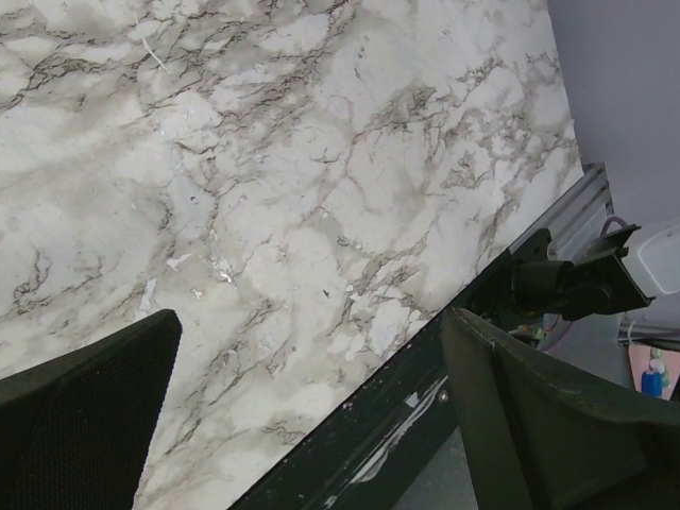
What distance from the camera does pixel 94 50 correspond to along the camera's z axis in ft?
0.892

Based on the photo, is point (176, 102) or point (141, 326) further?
point (176, 102)

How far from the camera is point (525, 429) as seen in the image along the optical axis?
9.0 cm

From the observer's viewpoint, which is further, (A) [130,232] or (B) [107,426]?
(A) [130,232]

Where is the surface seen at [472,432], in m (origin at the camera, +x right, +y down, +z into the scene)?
(0.035, 0.047, 0.121)

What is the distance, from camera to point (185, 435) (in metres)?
0.307

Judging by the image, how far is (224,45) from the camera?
0.326 metres

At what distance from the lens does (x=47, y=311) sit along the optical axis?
0.255m

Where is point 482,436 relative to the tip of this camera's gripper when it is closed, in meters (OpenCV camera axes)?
(0.045, 0.024, -0.035)

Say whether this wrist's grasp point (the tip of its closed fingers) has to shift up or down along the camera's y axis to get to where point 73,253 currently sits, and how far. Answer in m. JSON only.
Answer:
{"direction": "up", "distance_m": 0.021}

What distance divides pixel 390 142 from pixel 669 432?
1.322 ft

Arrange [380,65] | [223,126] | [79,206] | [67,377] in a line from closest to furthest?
[67,377] → [79,206] → [223,126] → [380,65]

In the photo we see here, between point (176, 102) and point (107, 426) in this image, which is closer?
point (107, 426)

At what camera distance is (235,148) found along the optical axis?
1.089 ft

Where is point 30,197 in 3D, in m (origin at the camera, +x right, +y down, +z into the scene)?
(-0.172, -0.032, 0.250)

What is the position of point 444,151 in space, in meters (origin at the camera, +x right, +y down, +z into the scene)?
(0.110, -0.109, 0.488)

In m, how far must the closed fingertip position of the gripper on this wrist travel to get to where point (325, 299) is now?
0.237

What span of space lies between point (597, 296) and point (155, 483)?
43.3 cm

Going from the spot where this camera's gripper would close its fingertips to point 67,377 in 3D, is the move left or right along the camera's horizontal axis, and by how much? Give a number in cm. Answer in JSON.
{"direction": "left", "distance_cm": 4.3}

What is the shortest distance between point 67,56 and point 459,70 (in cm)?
38.7

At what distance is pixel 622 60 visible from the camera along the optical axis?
64.6cm

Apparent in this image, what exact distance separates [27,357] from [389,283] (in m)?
0.289

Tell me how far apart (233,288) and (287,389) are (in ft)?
0.308

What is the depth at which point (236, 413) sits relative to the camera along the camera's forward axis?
1.087 ft

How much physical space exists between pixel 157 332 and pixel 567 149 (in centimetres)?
68.8

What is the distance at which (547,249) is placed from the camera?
0.620 meters

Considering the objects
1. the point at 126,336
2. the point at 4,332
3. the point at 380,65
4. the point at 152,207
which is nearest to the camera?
the point at 126,336
